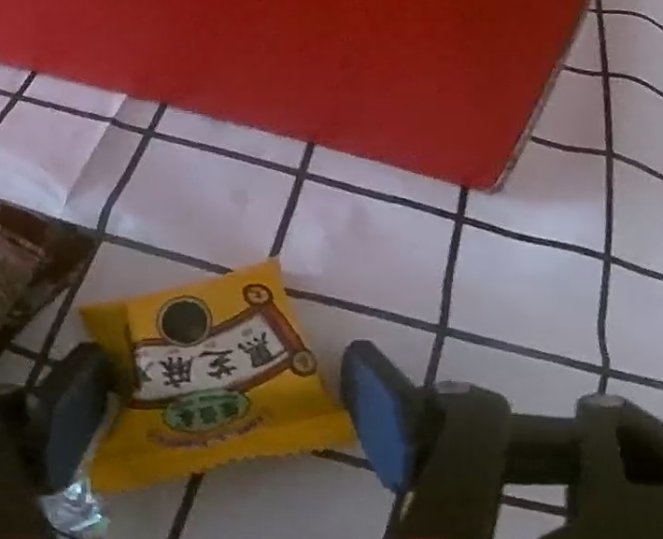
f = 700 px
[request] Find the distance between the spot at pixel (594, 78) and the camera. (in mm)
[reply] Approx. 227 millimeters
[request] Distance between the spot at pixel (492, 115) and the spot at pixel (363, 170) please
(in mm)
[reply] Approx. 44 millimeters
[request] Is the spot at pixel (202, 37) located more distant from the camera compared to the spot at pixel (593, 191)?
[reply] No
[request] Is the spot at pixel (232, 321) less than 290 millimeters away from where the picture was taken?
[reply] Yes
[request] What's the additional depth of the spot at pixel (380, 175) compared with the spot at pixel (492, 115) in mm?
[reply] Approx. 29 millimeters
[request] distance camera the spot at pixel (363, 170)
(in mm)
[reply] Approx. 197 millimeters
